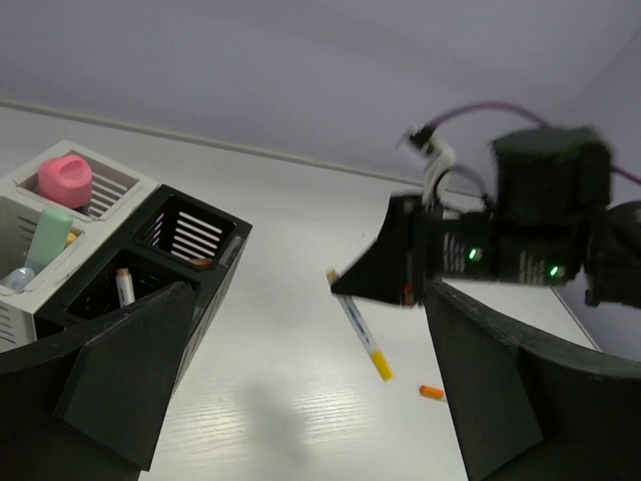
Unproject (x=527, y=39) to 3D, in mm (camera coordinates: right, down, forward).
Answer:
(402, -408, 765)

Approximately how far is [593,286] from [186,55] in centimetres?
64.8

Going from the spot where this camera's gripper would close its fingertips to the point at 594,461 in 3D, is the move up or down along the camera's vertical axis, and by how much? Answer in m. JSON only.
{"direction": "down", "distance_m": 0.018}

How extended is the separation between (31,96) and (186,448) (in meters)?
0.604

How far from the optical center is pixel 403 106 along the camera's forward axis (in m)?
0.814

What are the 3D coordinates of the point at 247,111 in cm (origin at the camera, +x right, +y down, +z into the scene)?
(-14.3, -25.4, 73.7)

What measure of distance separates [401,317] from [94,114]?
616mm

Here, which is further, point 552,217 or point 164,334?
point 552,217

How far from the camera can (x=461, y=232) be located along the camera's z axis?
0.317m

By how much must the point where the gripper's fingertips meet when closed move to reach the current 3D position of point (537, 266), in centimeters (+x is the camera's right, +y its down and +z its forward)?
(16.5, -0.1, 14.1)

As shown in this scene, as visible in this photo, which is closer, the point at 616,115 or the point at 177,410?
the point at 177,410

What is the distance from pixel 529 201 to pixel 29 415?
0.284m

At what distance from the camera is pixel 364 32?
0.681 meters

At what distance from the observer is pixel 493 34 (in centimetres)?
74.1

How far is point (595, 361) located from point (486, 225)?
0.831 feet

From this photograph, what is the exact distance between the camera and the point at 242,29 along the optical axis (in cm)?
62.9

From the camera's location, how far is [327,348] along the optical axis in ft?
1.692

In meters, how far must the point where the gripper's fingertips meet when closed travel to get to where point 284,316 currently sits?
0.386

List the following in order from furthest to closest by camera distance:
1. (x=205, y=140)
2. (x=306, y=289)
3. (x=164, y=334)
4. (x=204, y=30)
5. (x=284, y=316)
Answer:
(x=205, y=140)
(x=204, y=30)
(x=306, y=289)
(x=284, y=316)
(x=164, y=334)

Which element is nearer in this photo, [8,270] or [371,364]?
[8,270]

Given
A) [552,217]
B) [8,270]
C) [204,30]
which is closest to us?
[552,217]

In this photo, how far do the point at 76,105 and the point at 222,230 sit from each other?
0.437m

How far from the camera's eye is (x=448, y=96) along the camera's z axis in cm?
82.2

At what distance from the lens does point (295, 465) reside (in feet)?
1.317

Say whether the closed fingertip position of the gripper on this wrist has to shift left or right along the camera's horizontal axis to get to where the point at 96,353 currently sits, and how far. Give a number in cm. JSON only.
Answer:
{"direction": "left", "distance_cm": 4.5}

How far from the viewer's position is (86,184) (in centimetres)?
35.6

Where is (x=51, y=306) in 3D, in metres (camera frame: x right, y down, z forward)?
(-0.200, 0.044, 0.285)
